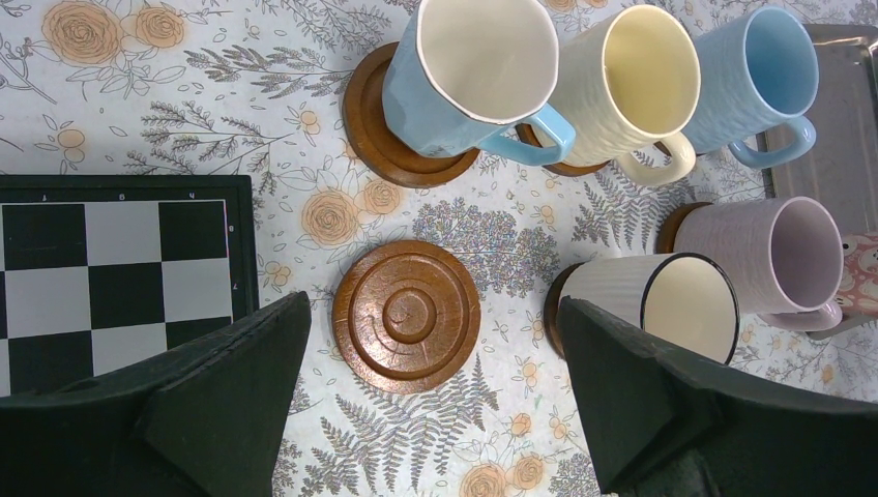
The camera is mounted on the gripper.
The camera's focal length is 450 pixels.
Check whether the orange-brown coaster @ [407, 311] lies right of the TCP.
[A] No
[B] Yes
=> [A]
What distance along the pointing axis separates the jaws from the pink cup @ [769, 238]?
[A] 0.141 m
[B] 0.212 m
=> [A]
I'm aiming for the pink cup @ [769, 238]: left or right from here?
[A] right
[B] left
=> [A]
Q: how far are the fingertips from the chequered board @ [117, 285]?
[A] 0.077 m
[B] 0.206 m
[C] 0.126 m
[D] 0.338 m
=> [B]
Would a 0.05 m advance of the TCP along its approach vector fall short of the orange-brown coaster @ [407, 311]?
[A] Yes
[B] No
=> [A]
